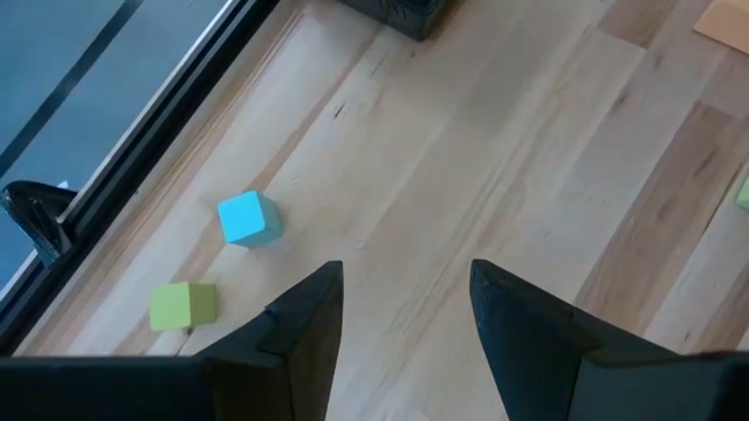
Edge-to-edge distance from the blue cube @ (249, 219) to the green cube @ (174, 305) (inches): 1.4 inches
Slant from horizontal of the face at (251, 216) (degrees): 3 degrees
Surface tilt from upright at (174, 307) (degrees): 89 degrees
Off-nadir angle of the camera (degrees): 15 degrees
